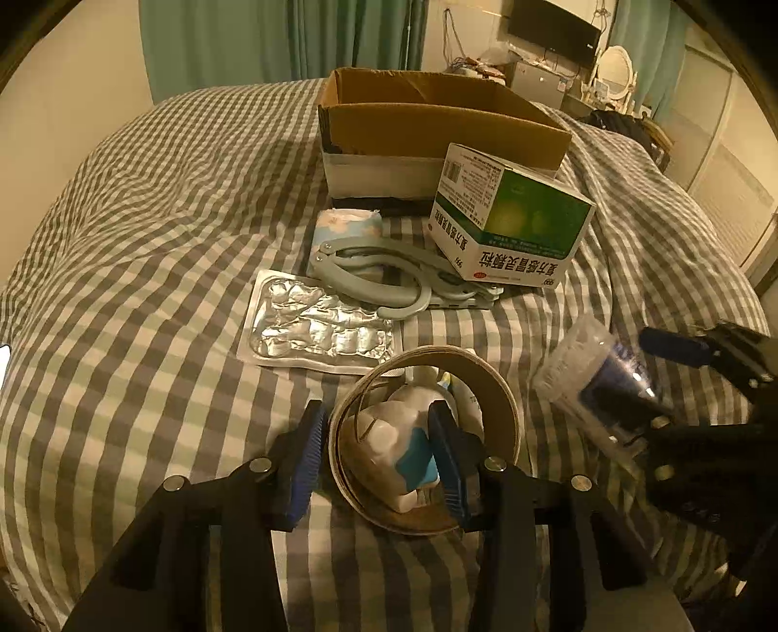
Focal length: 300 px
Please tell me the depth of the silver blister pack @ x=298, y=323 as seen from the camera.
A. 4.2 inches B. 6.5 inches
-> B. 6.5 inches
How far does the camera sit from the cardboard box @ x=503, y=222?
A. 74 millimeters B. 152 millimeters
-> B. 152 millimeters
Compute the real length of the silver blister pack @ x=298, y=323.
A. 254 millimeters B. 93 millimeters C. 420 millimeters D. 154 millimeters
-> B. 93 millimeters
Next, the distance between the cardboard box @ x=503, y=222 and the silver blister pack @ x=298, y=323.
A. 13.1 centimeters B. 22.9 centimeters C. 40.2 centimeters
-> A. 13.1 centimeters
